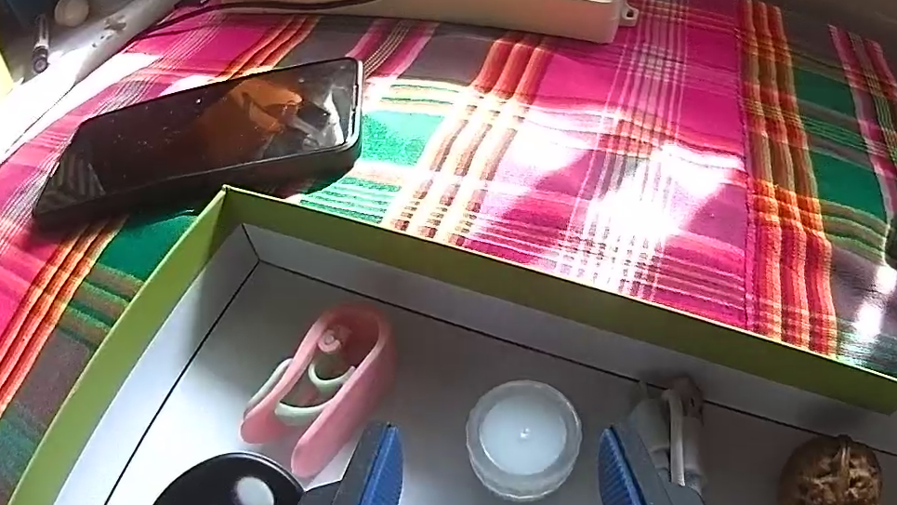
1. Leaving out the nearer of the walnut at (832, 489) and the phone at (212, 140) to the camera, is the walnut at (832, 489) the one left?
(A) yes
(B) no
B
2. If you edit the photo so the white plug at (672, 424) and the tealight candle at (523, 438) trade places, would the tealight candle at (523, 438) then be on the left or right of the white plug at (672, 424)?
(A) right
(B) left
A
3. If the tealight candle at (523, 438) were pulled directly toward the phone at (212, 140), would it move to the left or right in the image?
(A) left
(B) right
A
4. Which side should I shove the phone at (212, 140) from, right or left, so it slides out of the frame across the closer side edge?
(A) left
(B) right
B
5. If the picture were reflected across its vertical centre line, is the walnut at (832, 489) then to the right or left of the pink clip at (323, 387)?
(A) right
(B) left
B
6. Which way should the gripper drift, right or left, to bump into the walnut at (832, 489)?
(A) right
(B) left
A
